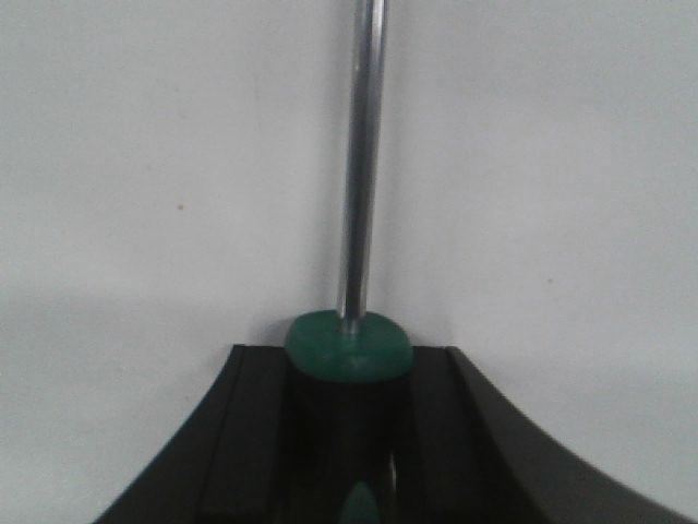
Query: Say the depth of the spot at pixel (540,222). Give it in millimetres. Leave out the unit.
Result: 112
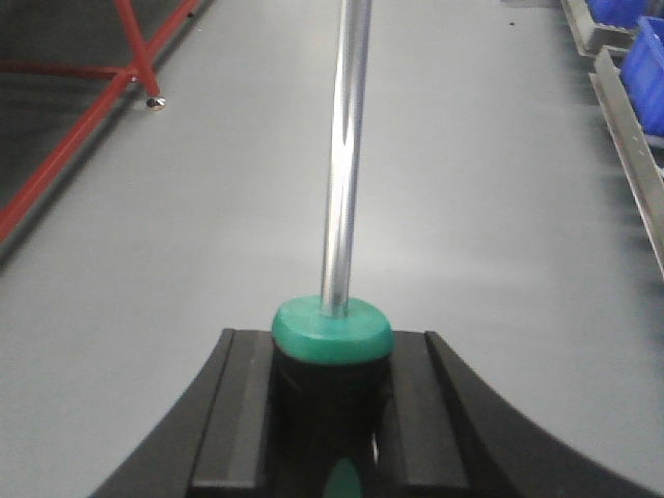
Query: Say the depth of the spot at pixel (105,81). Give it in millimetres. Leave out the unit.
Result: 2237
